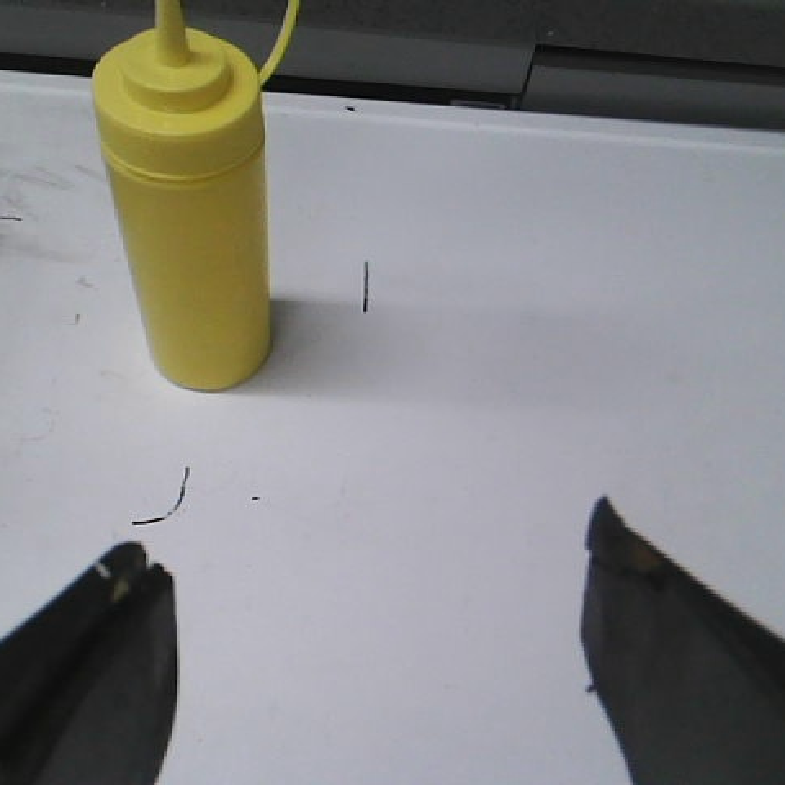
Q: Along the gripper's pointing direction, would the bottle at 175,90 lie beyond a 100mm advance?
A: Yes.
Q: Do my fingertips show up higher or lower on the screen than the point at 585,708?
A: Higher.
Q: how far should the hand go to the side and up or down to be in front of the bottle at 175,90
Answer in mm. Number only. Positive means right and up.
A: (-67, +64)
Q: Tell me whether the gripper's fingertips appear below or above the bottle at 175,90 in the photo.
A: Below.
